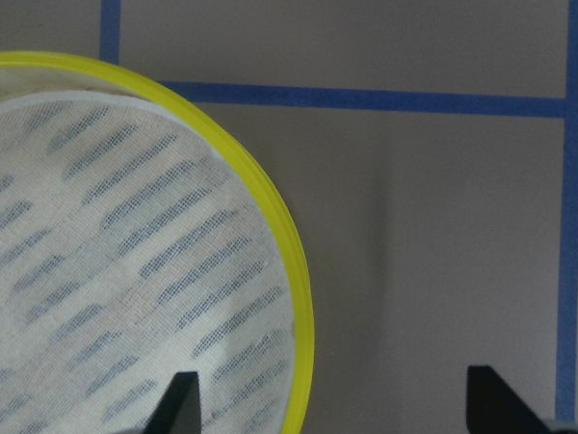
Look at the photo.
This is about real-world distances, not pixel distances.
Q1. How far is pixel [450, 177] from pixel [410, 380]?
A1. Straight line: 10.4 cm.

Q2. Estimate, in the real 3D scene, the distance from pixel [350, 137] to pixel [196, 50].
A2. The distance is about 8.9 cm.

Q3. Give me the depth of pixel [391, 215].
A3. It's 22.2 cm away.

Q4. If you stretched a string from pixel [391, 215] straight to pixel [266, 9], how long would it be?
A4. 12.1 cm or so.

